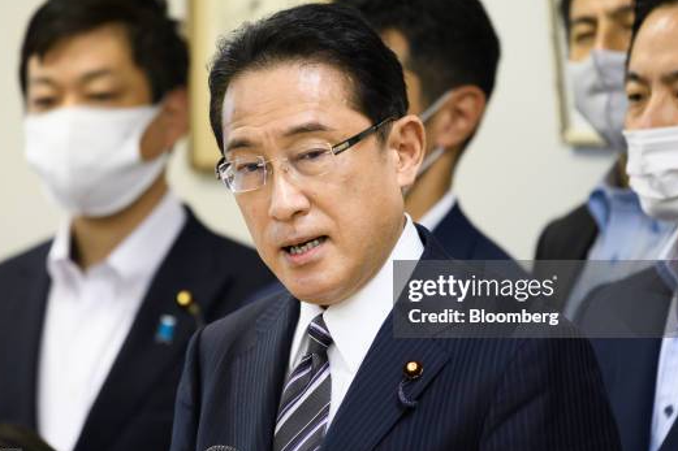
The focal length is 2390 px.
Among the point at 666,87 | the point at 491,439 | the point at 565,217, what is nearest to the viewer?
the point at 491,439

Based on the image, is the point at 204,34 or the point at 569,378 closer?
the point at 569,378

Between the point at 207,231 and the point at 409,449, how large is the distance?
294 cm

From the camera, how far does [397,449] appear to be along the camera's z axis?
312 cm

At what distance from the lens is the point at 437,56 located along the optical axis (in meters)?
5.12

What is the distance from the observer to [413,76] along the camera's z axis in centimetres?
506

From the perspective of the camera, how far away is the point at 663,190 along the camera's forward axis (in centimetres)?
441

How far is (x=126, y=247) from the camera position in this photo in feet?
19.6

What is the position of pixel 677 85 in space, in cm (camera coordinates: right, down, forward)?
(61, -26, 435)

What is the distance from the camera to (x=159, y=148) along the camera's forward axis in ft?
20.2

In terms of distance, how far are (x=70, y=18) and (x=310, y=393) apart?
2.83m

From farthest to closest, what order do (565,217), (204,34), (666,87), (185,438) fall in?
(204,34)
(565,217)
(666,87)
(185,438)

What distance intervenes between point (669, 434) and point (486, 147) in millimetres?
3335

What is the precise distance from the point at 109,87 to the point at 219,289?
27.5 inches

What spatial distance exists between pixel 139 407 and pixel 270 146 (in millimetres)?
2179

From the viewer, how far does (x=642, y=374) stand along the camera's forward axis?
13.8 feet

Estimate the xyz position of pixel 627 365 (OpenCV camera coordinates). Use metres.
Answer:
(0.51, 0.25, 4.26)

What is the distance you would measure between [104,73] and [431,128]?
122 centimetres

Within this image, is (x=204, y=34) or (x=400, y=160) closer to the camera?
(x=400, y=160)

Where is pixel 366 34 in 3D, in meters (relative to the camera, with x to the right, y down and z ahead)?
(0.04, -0.28, 3.48)

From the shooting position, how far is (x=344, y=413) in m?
3.19

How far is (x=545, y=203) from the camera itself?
22.4 ft

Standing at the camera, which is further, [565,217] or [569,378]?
[565,217]
